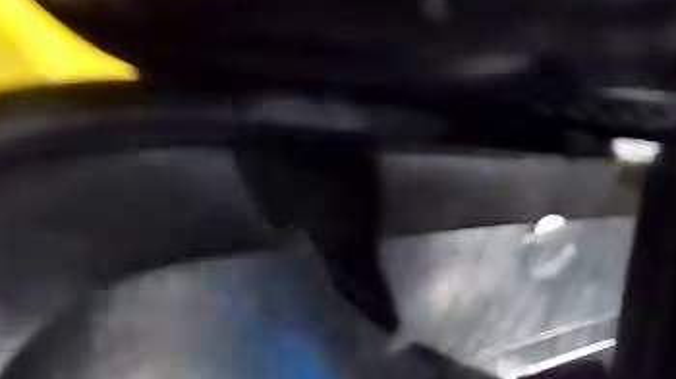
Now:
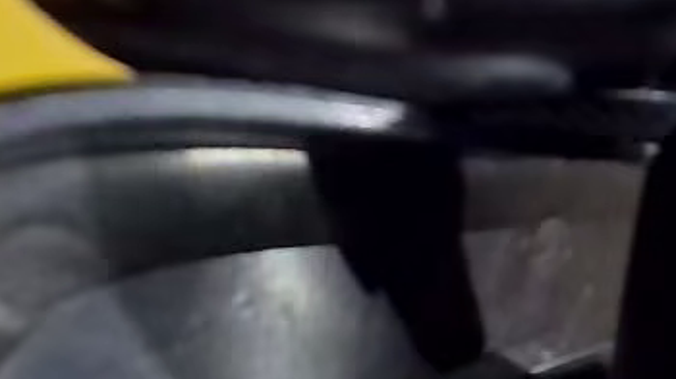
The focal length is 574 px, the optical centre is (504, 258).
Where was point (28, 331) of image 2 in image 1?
moved
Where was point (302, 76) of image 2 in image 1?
on the gripper
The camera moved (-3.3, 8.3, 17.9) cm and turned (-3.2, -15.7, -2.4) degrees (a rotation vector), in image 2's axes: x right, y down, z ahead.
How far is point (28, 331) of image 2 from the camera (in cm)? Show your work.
Match in image 1: it moved, so can't triangulate
Depth by eye: about 5.5 cm
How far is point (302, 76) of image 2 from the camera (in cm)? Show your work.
Match in image 1: it moves with the camera, so can't triangulate
Depth by eye: about 5.1 cm
